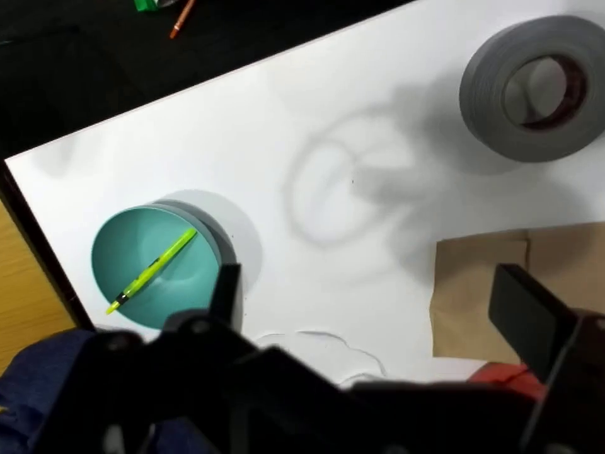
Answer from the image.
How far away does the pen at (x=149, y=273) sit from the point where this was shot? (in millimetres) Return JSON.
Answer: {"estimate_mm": 611}
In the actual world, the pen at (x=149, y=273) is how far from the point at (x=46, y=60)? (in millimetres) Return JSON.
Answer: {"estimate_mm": 1109}
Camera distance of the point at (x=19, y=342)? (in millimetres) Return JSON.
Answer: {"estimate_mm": 705}
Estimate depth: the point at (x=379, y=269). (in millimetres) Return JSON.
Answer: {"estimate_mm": 620}
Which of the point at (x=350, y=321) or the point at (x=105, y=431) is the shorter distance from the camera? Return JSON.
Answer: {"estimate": "point at (x=105, y=431)"}
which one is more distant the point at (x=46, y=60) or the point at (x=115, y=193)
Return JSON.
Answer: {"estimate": "point at (x=46, y=60)"}
